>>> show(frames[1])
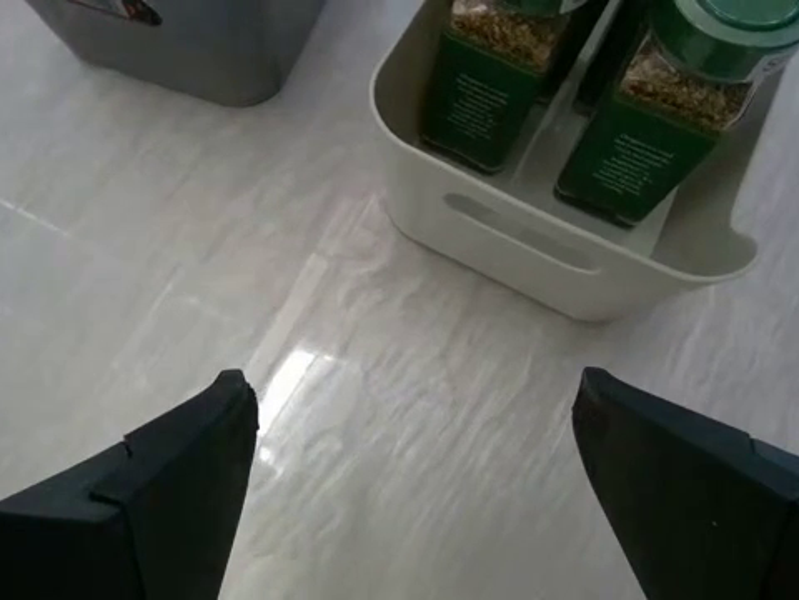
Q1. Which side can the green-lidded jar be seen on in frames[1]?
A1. right

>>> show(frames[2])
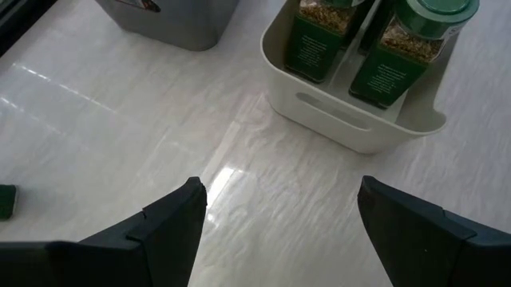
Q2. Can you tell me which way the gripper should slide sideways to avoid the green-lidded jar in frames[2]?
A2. left

